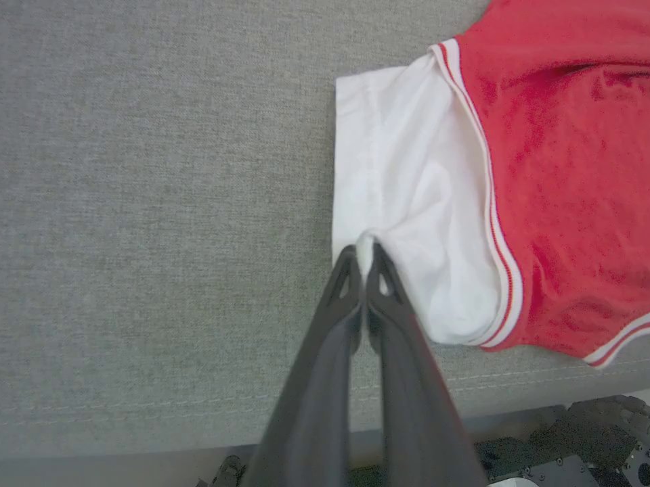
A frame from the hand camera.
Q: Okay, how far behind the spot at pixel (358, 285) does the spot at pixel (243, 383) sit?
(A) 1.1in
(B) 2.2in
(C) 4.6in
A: B
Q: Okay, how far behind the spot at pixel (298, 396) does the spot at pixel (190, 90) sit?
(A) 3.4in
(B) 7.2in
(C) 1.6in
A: A
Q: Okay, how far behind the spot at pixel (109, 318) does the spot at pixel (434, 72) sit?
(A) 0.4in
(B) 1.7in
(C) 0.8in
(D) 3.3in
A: C
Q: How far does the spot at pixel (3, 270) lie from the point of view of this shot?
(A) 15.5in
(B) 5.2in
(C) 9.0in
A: B
